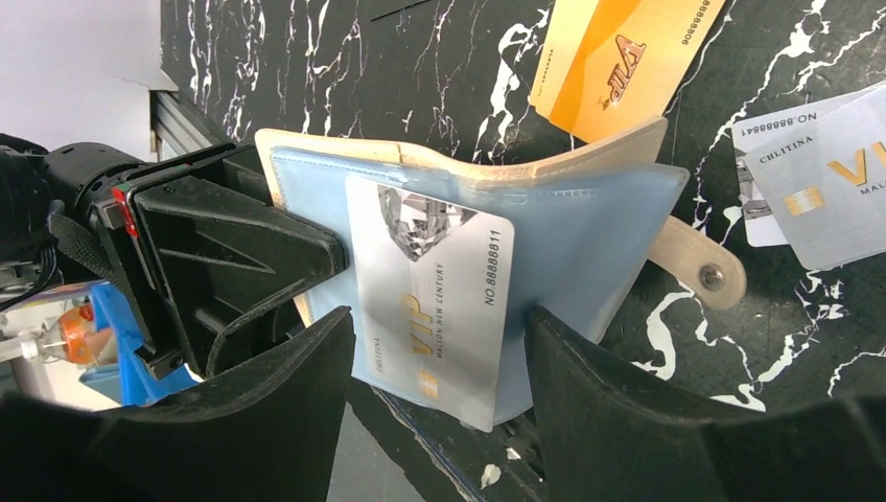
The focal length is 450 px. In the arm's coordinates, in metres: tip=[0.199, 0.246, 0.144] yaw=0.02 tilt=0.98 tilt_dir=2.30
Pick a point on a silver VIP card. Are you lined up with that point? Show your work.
Silver VIP card: at (816, 167)
Spot straight below the gripper: (438, 313)
Gap right in the image: about 0.083 m
Gap up in the image: about 0.047 m
Image right, in the arm's axes = (cos(yaw), sin(yaw)) = (cos(0.02), sin(0.02)) = (1.000, 0.020)
Image up, in the arm's axes = (-sin(yaw), cos(yaw)) = (-0.020, 1.000)
Move = gap right * image right + gap up * image up = 0.083 * (1.000, 0.020) + 0.047 * (-0.020, 1.000) = (0.082, 0.049) m
Goal = tip + move = (0.199, 0.246) + (0.082, 0.049) = (0.281, 0.295) m
Distance to move = sqrt(0.082^2 + 0.049^2) = 0.096 m
Lined up (within 0.02 m)? 0.096 >= 0.02, so no
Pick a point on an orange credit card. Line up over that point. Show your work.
Orange credit card: at (644, 33)
Spot straight below the gripper: (438, 313)
Gap right in the image: about 0.014 m
Gap up in the image: about 0.108 m
Image right, in the arm's axes = (cos(yaw), sin(yaw)) = (cos(0.02), sin(0.02)) = (1.000, 0.020)
Image up, in the arm's axes = (-sin(yaw), cos(yaw)) = (-0.020, 1.000)
Move = gap right * image right + gap up * image up = 0.014 * (1.000, 0.020) + 0.108 * (-0.020, 1.000) = (0.012, 0.108) m
Goal = tip + move = (0.199, 0.246) + (0.012, 0.108) = (0.211, 0.354) m
Distance to move = sqrt(0.012^2 + 0.108^2) = 0.109 m
Lined up already (within 0.02 m)? 0.109 >= 0.02, so no
